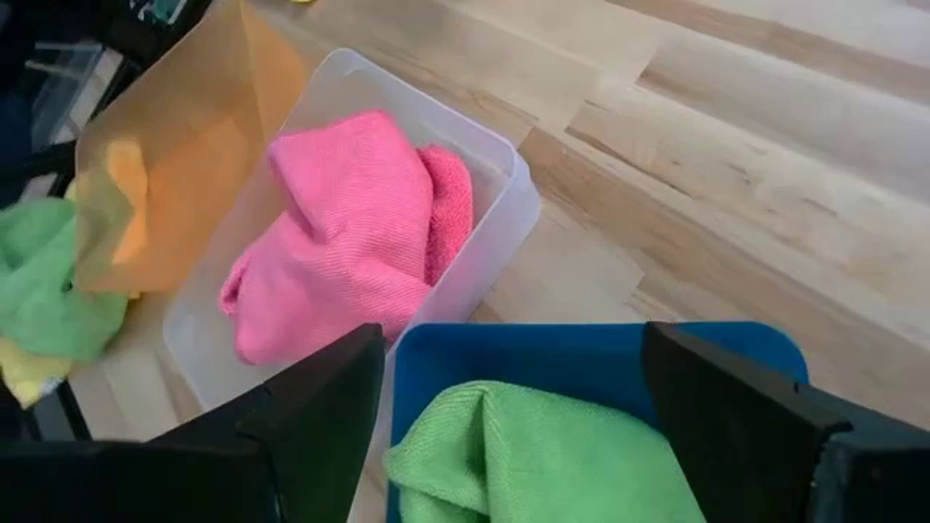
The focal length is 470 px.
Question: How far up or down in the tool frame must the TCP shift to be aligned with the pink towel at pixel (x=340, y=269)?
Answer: 1.5 inches down

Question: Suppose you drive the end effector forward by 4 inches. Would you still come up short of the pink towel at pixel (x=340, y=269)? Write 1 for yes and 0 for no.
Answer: 1

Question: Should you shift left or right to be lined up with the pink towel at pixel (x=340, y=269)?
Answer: left

